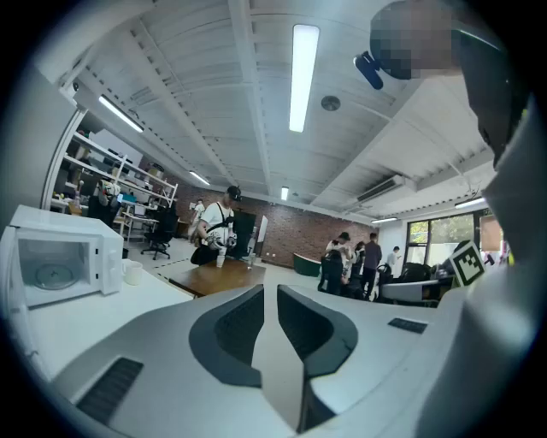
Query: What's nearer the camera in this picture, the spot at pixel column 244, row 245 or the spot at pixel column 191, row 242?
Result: the spot at pixel column 244, row 245
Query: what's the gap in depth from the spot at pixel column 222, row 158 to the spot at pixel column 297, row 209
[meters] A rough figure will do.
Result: It's 1.7 meters deeper.
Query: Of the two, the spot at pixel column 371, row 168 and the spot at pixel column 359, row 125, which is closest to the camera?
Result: The spot at pixel column 359, row 125, it seems.
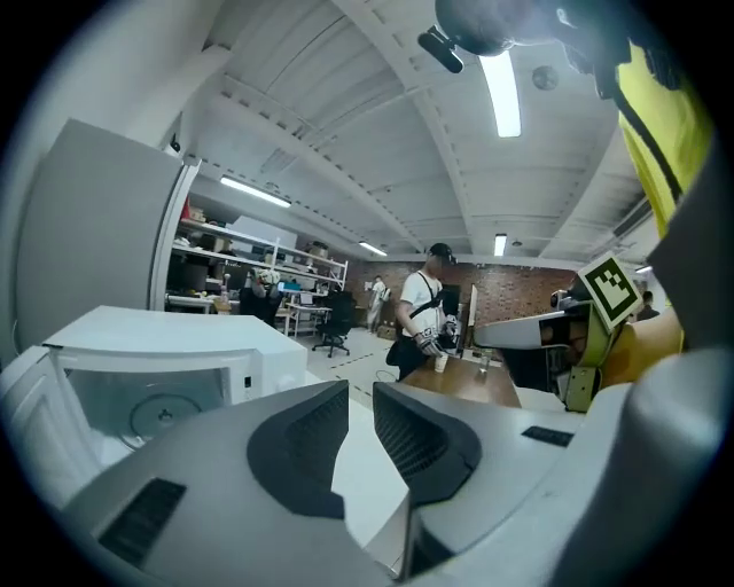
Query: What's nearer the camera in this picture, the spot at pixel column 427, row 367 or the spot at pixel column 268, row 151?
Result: the spot at pixel column 427, row 367
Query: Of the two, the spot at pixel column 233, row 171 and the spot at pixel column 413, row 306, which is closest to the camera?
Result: The spot at pixel column 413, row 306, it seems.
